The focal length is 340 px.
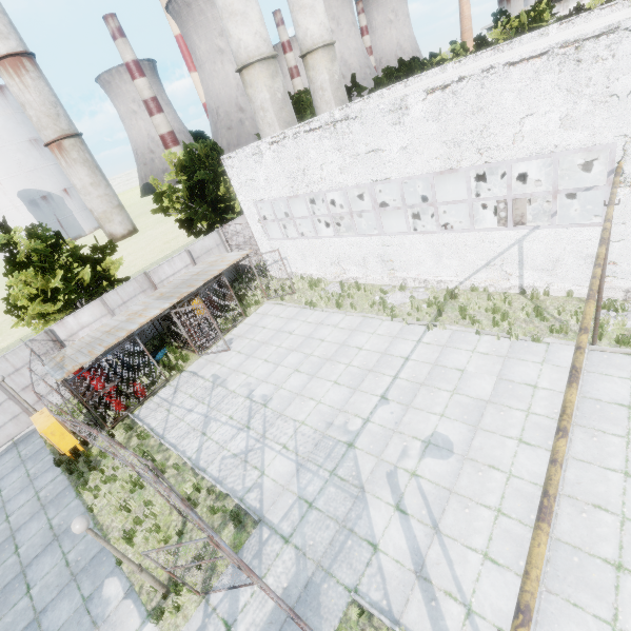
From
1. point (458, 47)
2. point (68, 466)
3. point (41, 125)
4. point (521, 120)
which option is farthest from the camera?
point (458, 47)

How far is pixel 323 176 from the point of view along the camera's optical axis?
15.7 m

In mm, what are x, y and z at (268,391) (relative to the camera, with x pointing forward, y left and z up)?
(13382, 1887, -2995)

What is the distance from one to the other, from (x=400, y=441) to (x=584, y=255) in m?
8.86

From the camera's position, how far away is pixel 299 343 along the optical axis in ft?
50.8

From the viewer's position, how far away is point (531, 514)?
24.4ft

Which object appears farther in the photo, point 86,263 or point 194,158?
point 194,158

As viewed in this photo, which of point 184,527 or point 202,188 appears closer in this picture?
point 184,527

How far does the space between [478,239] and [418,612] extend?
11.8 meters

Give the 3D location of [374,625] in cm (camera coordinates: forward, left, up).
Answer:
(672, -115, -606)

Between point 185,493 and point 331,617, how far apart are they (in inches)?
226

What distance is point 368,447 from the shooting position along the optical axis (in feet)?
32.8

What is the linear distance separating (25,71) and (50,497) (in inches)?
2472

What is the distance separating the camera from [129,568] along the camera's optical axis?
9.20 m

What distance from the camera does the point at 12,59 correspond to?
45877 mm

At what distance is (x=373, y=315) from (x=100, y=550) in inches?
494

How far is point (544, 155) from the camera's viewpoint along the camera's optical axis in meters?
10.5

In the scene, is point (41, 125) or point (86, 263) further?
point (41, 125)

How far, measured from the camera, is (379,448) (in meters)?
9.85

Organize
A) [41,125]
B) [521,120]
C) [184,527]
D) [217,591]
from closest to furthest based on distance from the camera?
[217,591] < [184,527] < [521,120] < [41,125]

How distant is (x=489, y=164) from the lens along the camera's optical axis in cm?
1156

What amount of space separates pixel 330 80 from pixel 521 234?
71.7 feet

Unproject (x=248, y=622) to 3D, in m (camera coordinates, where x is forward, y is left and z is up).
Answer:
(7.38, 1.47, -6.64)
